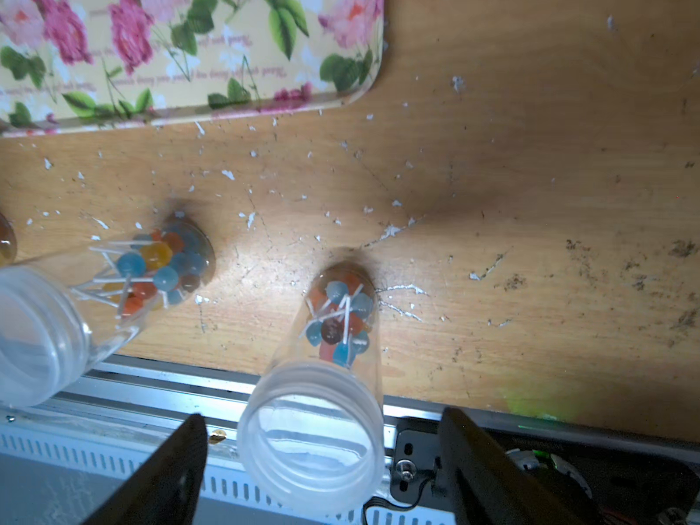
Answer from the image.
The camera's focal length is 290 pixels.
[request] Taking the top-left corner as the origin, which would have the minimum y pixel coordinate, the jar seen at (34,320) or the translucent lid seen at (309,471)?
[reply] The jar.
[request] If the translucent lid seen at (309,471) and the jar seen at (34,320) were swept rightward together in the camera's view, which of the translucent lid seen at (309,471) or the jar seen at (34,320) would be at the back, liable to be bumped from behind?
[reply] The jar.
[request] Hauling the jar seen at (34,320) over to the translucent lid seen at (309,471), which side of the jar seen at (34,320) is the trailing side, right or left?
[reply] Left.
